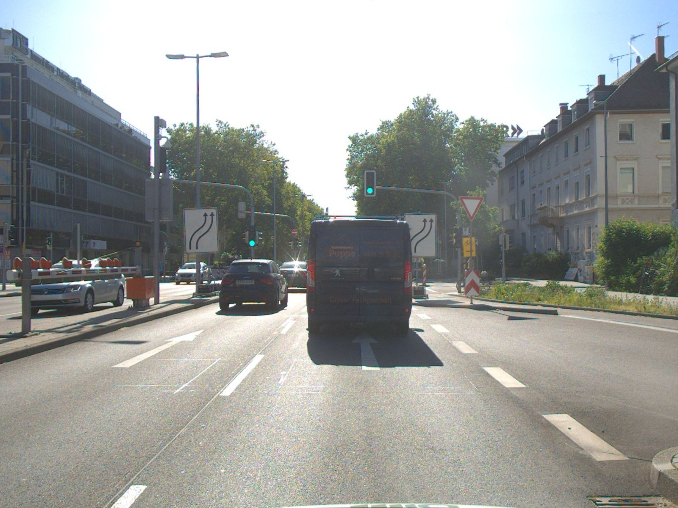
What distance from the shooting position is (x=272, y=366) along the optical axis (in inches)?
376

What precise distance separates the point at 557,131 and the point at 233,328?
52202 mm

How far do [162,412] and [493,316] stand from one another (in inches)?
458

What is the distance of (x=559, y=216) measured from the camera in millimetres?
55867

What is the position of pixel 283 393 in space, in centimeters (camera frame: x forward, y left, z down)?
(761, 62, 148)

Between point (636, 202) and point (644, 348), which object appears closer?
point (644, 348)

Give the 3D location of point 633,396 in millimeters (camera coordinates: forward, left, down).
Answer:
(7315, -3200, 1474)

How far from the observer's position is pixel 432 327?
14974 mm

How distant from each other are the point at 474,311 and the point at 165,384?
464 inches

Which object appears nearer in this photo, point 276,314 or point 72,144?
point 276,314

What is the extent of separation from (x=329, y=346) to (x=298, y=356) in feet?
4.07

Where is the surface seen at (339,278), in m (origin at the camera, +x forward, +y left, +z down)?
(12.60, -0.02, 0.44)

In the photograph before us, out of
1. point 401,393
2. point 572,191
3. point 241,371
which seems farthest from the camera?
point 572,191

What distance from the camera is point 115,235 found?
7686 cm

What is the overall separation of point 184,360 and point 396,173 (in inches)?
2669

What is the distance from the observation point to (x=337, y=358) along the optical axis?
10325 millimetres

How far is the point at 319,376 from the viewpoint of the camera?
8711 mm

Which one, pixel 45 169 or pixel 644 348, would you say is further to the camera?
pixel 45 169

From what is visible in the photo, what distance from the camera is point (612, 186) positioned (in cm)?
4751

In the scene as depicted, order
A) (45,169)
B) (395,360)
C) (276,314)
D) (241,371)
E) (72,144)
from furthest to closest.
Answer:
1. (72,144)
2. (45,169)
3. (276,314)
4. (395,360)
5. (241,371)

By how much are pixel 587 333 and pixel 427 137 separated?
6682 cm

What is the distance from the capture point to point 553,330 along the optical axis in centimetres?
1352

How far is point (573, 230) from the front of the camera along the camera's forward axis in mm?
53278
